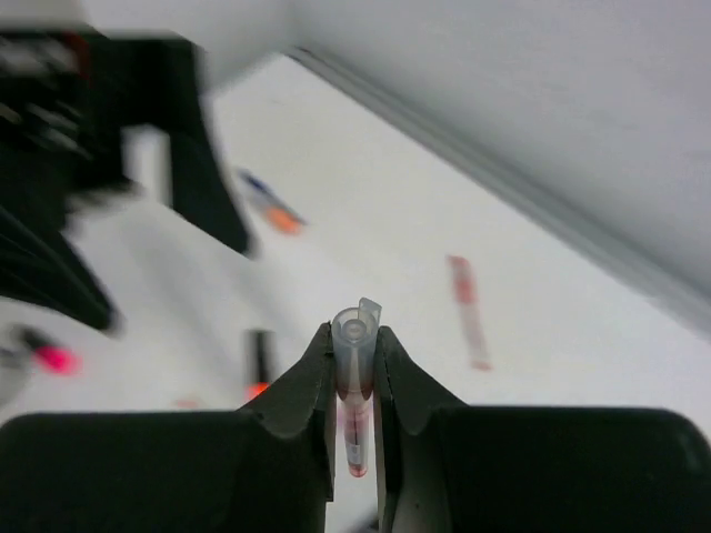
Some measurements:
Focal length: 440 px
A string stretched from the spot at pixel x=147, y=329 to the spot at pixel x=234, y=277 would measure 13.1 cm.
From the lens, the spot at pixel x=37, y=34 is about 18.9 cm away.
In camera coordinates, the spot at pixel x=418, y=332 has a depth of 52.7 cm.
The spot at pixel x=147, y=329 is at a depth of 57.2 cm.
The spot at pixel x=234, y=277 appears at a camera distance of 59.5 cm.
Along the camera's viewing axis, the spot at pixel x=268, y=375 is 51.2 cm out.
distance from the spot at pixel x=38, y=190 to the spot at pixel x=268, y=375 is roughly 35.0 cm
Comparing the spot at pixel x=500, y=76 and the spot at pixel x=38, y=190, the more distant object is the spot at pixel x=500, y=76.
